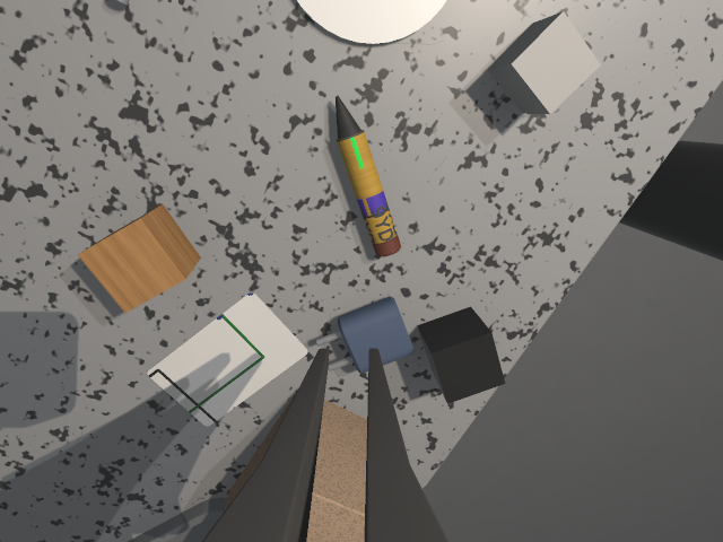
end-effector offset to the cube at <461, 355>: 0.060 metres right, 0.052 metres down and 0.079 metres forward.
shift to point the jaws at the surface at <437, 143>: 0.044 metres right and 0.059 metres up.
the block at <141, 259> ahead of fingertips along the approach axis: 0.062 metres.
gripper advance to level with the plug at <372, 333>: 0.089 metres.
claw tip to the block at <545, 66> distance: 0.166 metres.
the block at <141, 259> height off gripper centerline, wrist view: 0.012 metres up.
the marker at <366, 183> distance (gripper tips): 0.108 metres.
